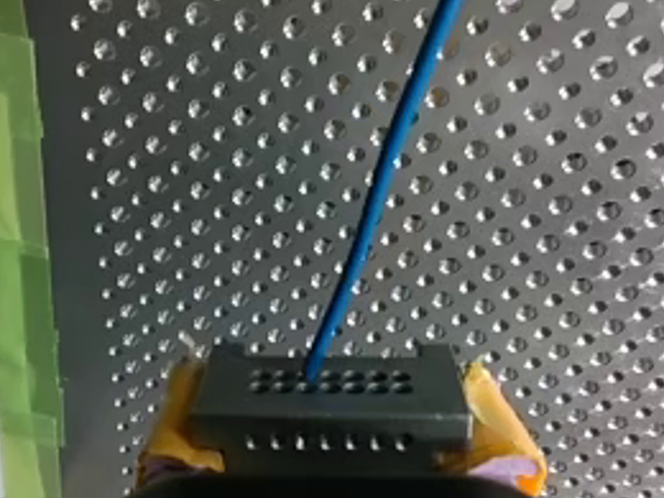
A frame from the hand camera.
(1) Give the depth of the black rectangular connector seen at column 330, row 402 relative to the camera. Give it in centimeters.
Solution: ~12 centimetres.
(2) Give the depth of the spot at pixel column 249, row 118 relative to the camera. Give it in centimeters.
Solution: ~34 centimetres.
(3) Give the depth of the spot at pixel column 445, row 300 relative to the camera. Give it in centimeters.
Solution: ~37 centimetres.
(4) Give the depth of the spot at pixel column 547, row 213 relative to the camera. Give it in centimeters.
Solution: ~34 centimetres.
(5) Give the depth of the spot at pixel column 330, row 243 relative to the camera. Give it in centimeters.
Solution: ~37 centimetres.
(6) Give the depth of the spot at pixel column 19, row 187 relative to the camera. Give it in centimeters.
Solution: ~37 centimetres.
